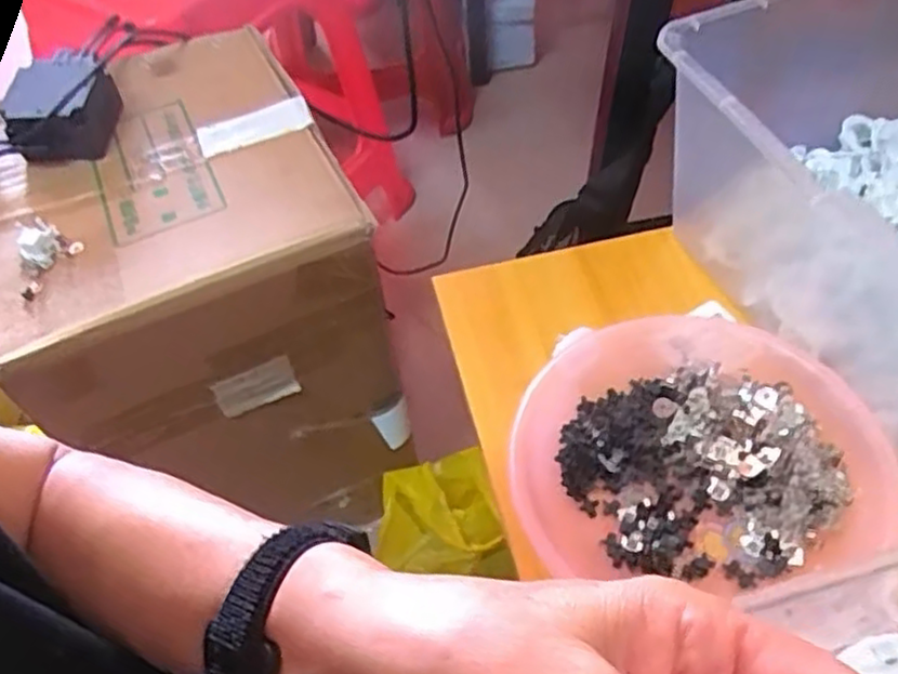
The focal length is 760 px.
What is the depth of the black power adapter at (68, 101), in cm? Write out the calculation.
Endpoints: (0, 108), (122, 108)
True size ≈ 10.7 cm
Size in the image = 122 - 0 = 122 px
Distance from the camera = focal length × true size / size in the image = 760 × 10.7 / 122 = 66.7 cm
